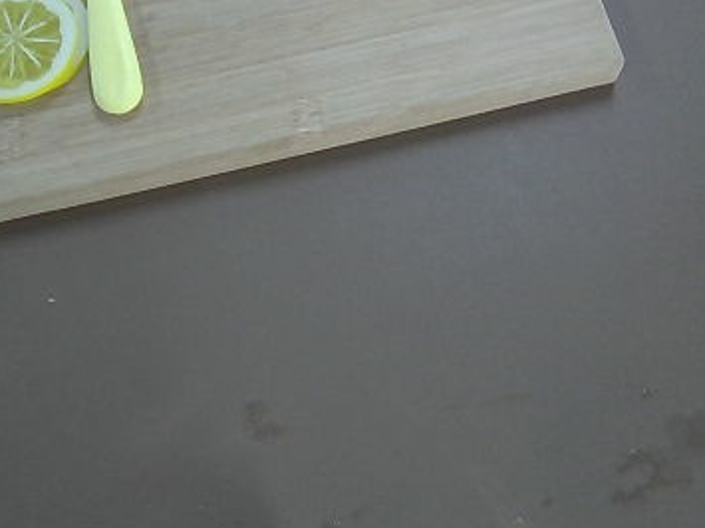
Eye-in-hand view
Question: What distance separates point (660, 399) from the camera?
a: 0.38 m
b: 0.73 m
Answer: a

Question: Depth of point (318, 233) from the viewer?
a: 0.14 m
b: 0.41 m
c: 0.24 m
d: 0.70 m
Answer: b

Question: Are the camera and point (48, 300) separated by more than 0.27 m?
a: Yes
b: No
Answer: a

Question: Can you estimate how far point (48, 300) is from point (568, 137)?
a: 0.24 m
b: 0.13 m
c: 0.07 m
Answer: a

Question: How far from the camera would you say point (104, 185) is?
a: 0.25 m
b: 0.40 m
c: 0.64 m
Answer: b

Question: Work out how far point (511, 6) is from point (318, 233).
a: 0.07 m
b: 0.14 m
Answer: b

